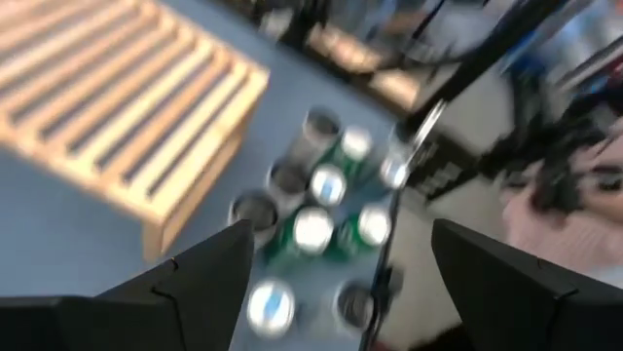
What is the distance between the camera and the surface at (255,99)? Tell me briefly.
Roughly 43.0 centimeters from the viewpoint.
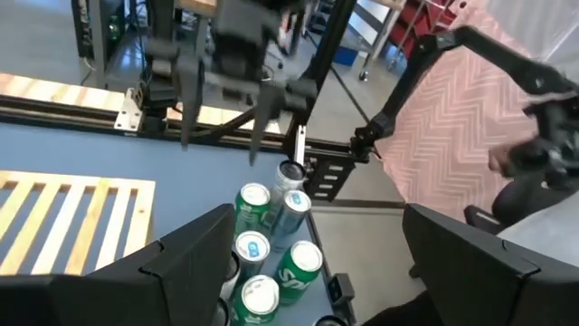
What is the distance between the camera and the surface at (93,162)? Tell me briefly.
Roughly 63.7 centimeters from the viewpoint.
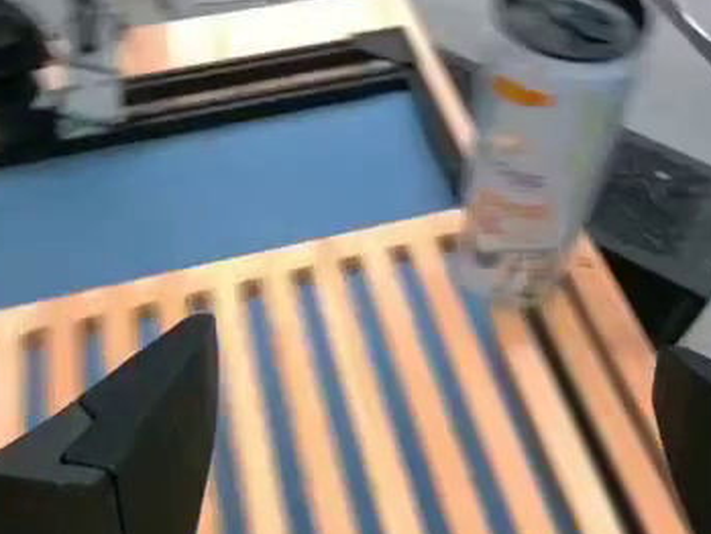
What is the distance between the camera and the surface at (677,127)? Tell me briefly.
Roughly 169.6 centimeters from the viewpoint.
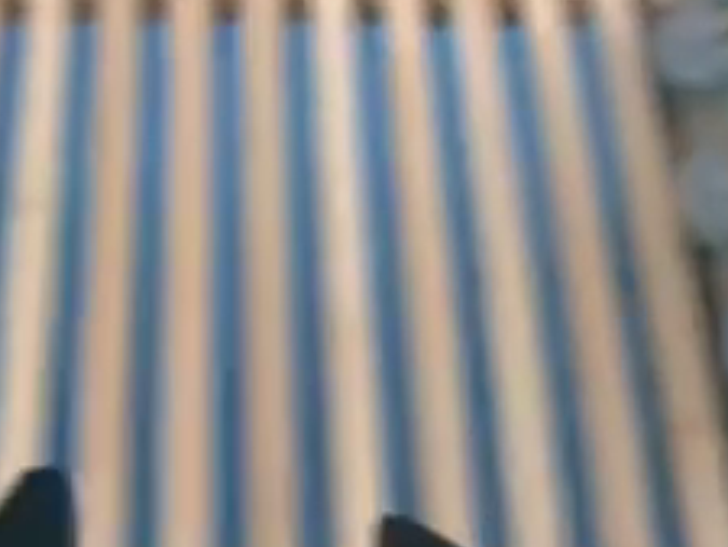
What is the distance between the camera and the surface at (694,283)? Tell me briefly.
Roughly 37.3 centimeters from the viewpoint.
